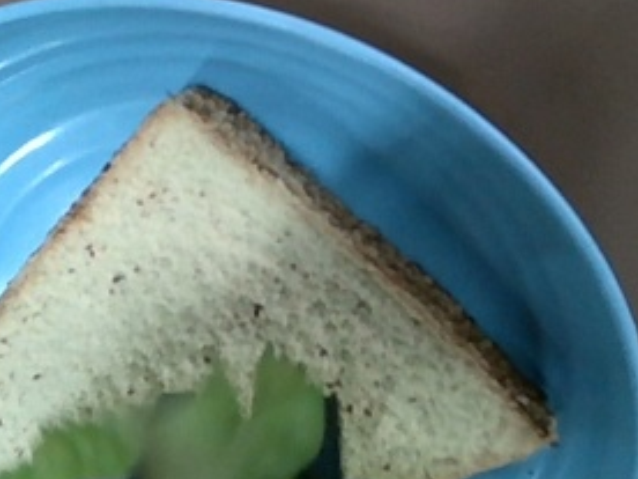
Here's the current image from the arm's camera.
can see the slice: Yes
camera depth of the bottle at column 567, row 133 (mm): No bottle visible
